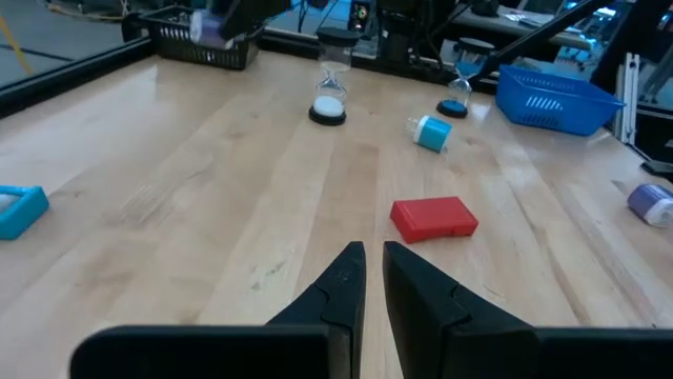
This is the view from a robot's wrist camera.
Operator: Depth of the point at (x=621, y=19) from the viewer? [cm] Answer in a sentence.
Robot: It's roughly 53.0 cm from the lens.
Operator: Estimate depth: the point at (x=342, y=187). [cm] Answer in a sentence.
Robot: It's roughly 30.5 cm from the lens.
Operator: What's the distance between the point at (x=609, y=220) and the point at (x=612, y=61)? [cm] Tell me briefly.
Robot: Straight line: 37.4 cm.
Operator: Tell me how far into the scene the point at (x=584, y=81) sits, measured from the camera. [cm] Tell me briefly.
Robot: Close to 54.8 cm.
